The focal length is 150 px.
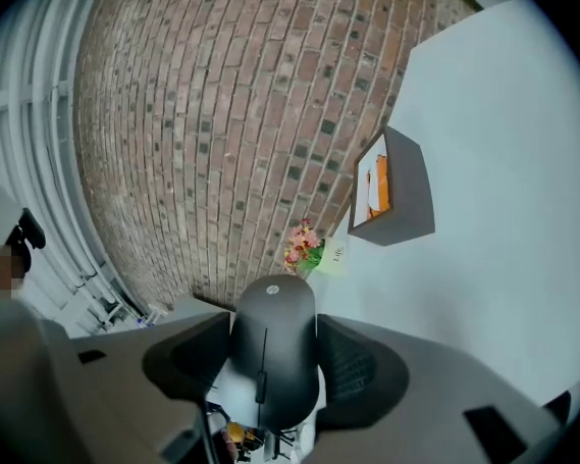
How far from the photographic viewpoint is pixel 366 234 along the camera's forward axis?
28.2 cm

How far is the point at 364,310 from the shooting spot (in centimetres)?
30.2

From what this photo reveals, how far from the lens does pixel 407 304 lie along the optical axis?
0.21m

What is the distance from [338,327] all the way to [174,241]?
968mm

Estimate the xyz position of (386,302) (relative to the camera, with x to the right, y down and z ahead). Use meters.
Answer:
(0.185, 0.130, 0.251)

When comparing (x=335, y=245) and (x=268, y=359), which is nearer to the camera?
(x=268, y=359)

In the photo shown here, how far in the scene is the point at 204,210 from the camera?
0.63 m

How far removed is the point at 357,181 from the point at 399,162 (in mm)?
128

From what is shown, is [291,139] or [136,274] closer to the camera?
[291,139]

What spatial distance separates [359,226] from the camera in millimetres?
268

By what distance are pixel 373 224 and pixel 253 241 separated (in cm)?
55.9

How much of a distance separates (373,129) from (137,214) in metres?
1.24

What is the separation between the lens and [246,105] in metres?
0.42

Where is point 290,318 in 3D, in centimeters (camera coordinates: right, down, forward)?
(0.1, 4.9, 7.9)

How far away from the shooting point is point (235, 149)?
0.50m

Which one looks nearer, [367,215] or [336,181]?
[367,215]

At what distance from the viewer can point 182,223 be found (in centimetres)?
68.0

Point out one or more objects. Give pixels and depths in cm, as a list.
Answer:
- black computer mouse (274,350): 6.7 cm
